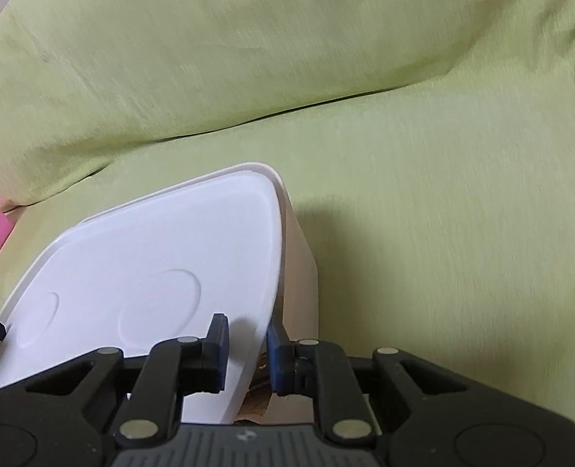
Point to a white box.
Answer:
[302, 266]

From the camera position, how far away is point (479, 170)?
352 mm

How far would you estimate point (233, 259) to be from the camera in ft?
0.622

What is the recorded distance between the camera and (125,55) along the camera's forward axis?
0.514 metres

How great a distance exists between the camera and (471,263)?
0.298 meters

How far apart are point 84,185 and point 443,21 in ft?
2.646

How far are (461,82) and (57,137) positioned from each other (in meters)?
0.809

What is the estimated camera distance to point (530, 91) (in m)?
0.390

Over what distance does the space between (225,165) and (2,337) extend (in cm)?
40.4

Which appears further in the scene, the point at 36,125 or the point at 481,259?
the point at 36,125

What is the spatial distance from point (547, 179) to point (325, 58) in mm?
332

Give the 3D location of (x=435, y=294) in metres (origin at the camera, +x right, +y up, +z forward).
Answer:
(0.129, -0.052, 0.295)

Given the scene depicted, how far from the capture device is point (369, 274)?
0.335m

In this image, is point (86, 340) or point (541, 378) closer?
point (86, 340)

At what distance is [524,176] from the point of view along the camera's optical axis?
323mm

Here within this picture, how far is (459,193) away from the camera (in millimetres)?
347

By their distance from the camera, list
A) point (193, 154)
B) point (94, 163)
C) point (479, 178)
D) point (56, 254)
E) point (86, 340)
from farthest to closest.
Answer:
point (94, 163), point (193, 154), point (479, 178), point (56, 254), point (86, 340)

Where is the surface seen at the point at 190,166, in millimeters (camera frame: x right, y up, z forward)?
(-163, 115, 598)
